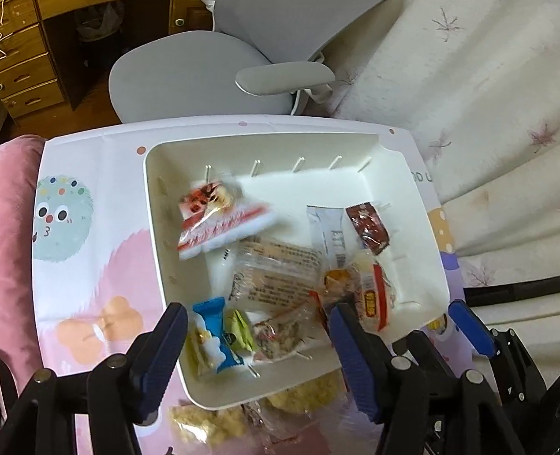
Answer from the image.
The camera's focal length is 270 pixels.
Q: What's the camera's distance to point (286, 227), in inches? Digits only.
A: 13.2
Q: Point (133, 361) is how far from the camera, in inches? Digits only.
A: 2.8
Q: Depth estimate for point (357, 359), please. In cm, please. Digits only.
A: 8.2
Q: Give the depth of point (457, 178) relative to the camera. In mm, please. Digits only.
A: 417
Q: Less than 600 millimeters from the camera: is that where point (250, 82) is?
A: Yes.
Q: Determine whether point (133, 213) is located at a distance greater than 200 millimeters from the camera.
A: Yes.
